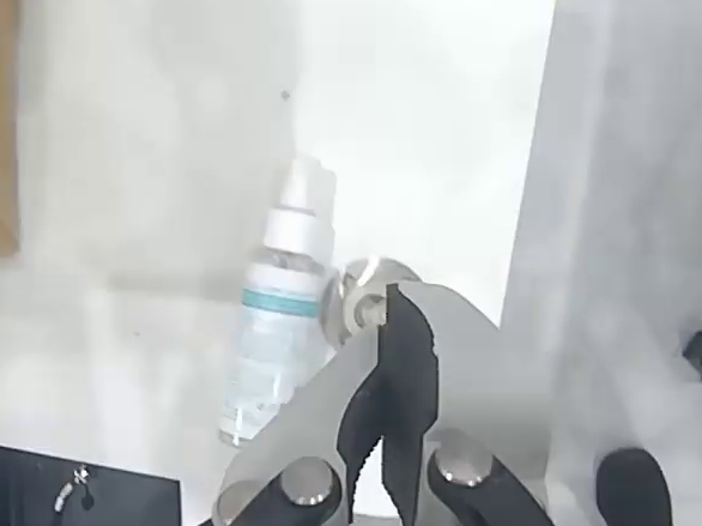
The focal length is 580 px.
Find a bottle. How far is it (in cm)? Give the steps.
Position in the image: (278, 349)
Endpoints: (242, 295), (319, 309)
Size in pixels = √((319 - 242)² + (309 - 295)²) = 78 px
Physical size ≈ 3.6 cm
Depth = focal length · physical size / size in pixels = 580 · 3.6 / 78 = 26.8 cm
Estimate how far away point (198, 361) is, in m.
0.310
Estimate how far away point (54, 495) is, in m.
0.700
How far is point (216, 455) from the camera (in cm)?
31.4
